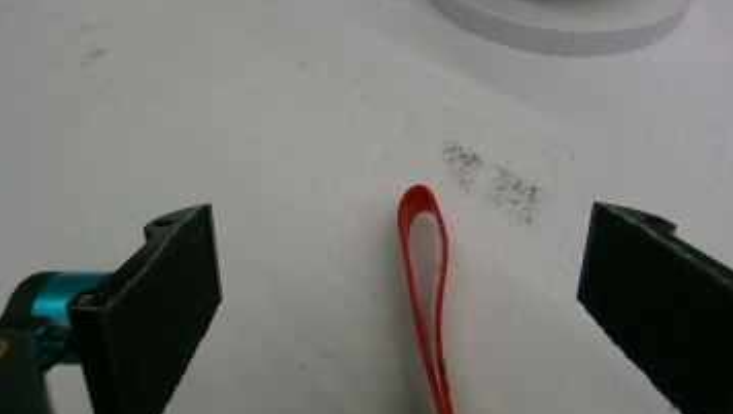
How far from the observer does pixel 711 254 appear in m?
0.181

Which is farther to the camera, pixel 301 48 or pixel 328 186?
pixel 301 48

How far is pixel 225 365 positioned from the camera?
0.511 ft

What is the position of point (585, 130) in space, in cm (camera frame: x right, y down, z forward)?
(10.7, -3.7, 22.1)

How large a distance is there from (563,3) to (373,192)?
17.0cm

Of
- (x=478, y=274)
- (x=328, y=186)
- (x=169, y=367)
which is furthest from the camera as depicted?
(x=328, y=186)

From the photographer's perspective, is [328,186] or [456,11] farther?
[456,11]

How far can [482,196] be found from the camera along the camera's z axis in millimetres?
199

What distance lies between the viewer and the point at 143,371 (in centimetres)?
6.8

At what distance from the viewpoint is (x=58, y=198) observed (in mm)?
198

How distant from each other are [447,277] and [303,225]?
0.063 m

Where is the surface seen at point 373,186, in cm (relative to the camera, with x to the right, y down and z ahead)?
(0.3, -0.9, 20.2)

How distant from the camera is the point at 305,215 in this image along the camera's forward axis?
19.3 cm

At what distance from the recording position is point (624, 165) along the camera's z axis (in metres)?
0.208

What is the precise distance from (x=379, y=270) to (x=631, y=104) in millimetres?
161

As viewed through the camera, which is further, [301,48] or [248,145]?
[301,48]

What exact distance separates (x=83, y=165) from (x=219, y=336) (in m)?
0.117

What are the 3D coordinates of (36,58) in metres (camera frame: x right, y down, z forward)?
(-0.198, -0.089, 0.260)

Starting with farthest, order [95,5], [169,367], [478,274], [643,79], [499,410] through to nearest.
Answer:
[95,5], [643,79], [478,274], [499,410], [169,367]

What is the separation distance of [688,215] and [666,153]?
35 mm

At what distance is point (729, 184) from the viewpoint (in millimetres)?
202

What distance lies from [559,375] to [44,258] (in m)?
0.205

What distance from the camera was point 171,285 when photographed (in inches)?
3.11
